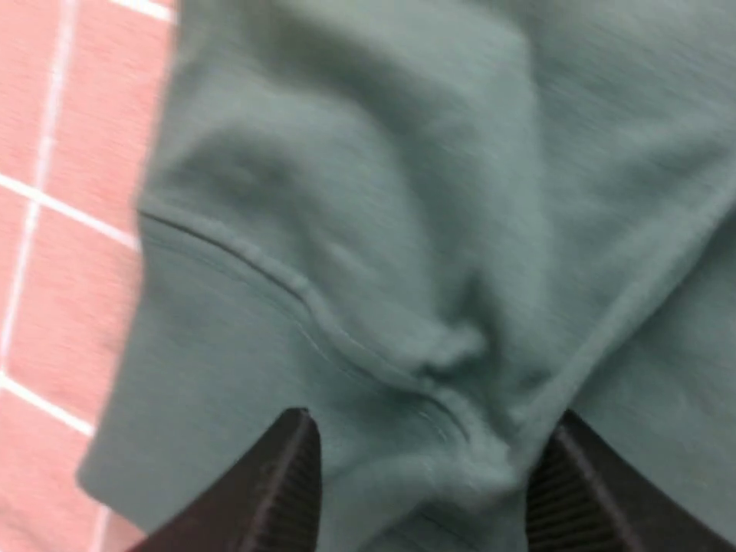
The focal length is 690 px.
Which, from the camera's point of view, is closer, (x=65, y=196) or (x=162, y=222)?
(x=162, y=222)

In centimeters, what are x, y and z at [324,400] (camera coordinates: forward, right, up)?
(12.5, -0.8, -2.2)

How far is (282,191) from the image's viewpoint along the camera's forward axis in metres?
0.122

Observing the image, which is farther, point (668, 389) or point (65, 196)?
point (65, 196)

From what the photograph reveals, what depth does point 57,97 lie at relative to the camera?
0.517ft

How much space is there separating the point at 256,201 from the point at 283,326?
0.075 ft

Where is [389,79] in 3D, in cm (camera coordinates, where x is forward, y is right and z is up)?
(11.3, 0.3, 3.2)

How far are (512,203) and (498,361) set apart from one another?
0.026 m

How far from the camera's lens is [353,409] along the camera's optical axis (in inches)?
4.85

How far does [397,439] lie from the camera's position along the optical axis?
12.2 cm

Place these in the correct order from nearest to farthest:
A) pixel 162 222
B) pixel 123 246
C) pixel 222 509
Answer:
pixel 222 509 < pixel 162 222 < pixel 123 246

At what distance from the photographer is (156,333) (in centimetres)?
13.6

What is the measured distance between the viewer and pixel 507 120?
10.9cm

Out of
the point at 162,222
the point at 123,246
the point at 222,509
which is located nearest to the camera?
the point at 222,509

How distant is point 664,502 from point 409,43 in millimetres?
77

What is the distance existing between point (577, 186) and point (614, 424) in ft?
0.133

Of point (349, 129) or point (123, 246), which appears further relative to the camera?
point (123, 246)

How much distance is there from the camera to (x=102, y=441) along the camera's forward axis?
0.144 m

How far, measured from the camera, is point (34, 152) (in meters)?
0.162

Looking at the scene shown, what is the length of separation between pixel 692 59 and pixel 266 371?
88 millimetres

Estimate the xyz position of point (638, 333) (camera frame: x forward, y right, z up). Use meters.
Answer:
(0.112, 0.044, -0.009)

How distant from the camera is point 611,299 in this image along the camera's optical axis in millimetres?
109

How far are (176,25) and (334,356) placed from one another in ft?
0.247
